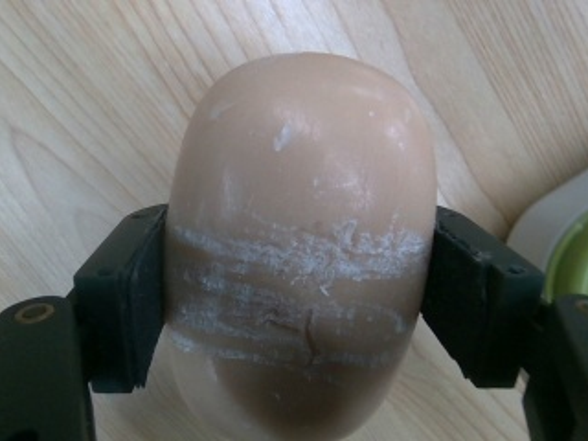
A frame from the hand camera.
[request] does the spot at <87, 280> exceed 9 cm in distance from the camera
Answer in JSON.
[reply] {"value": false}
[request] does the spot at <144, 129> exceed 8.7 cm in distance from the camera
Answer in JSON.
[reply] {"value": true}
[request] does the spot at <331, 278> exceed 10 cm in distance from the camera
Answer in JSON.
[reply] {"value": false}
